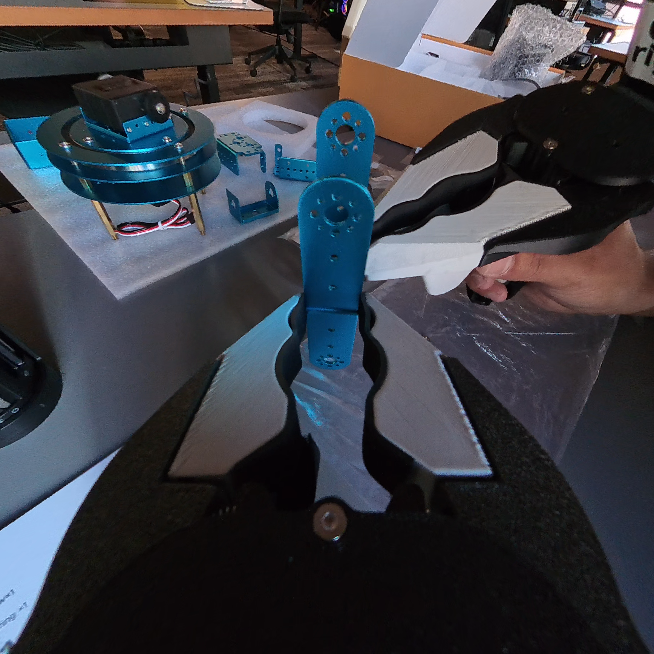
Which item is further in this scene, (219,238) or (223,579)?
(219,238)

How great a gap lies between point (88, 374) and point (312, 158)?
35.2 cm

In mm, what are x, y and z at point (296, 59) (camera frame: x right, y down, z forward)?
(-310, -2785, 3151)

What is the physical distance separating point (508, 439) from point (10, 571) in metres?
0.207

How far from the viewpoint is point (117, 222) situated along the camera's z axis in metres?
0.279

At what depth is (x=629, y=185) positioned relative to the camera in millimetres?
121

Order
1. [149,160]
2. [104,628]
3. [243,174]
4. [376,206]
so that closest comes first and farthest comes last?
[104,628] < [376,206] < [149,160] < [243,174]

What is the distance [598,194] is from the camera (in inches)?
4.86

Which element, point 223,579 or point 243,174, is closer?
point 223,579

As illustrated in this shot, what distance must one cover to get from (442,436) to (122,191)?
26.4 centimetres

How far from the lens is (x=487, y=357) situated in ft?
0.771

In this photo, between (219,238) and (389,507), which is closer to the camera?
(389,507)

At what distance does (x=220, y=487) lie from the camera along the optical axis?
0.061 m

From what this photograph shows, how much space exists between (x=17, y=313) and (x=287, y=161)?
0.898 ft

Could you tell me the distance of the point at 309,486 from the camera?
169 mm

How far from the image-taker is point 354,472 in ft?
0.577

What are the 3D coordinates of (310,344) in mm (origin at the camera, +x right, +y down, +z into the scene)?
(-9, 9, 158)

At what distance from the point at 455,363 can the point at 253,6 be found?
4.489ft

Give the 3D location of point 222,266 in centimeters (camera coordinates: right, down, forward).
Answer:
(-9.0, -5.2, 26.5)

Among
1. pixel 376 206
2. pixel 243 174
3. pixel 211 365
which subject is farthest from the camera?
pixel 243 174

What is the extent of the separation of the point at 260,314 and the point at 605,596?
221 mm

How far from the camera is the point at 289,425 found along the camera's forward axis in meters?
0.074

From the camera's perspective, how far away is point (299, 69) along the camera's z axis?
3149 mm
